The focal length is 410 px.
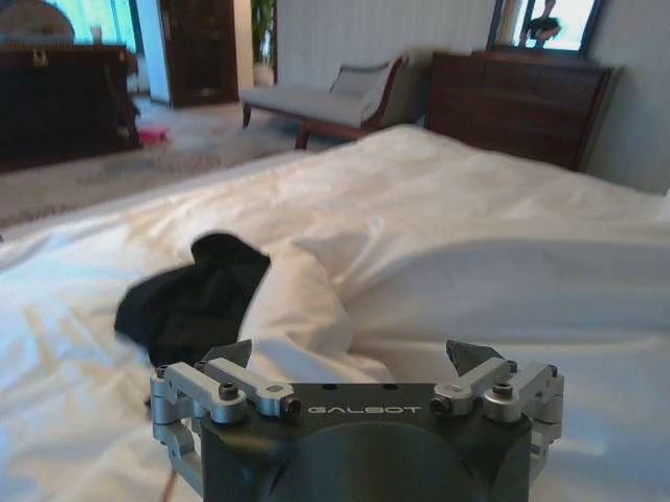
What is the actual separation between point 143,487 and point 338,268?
23.3 cm

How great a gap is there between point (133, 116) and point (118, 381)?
11.251 feet

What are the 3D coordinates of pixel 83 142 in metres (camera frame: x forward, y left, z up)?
(3.155, 1.921, 0.866)

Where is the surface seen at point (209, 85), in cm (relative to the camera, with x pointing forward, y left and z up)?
(499.5, 147.9, 207.2)

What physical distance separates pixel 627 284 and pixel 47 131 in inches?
141.87

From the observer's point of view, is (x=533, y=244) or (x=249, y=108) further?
(x=249, y=108)

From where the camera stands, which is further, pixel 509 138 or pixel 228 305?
pixel 509 138

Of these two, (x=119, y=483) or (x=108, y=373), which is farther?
(x=108, y=373)

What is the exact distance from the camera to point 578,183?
130.9cm

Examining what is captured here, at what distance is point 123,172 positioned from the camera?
9.298 ft

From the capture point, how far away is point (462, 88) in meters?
2.95

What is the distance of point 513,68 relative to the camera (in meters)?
2.69

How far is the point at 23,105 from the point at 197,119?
184.9cm

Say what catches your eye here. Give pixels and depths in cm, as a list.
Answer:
- bunched duvet (305,303): 31.9 cm
- T-shirt (194,298): 58.7 cm

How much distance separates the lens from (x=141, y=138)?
11.542ft

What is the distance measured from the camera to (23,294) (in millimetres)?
637

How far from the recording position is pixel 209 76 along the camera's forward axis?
4956mm

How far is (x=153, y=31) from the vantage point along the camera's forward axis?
4494 mm
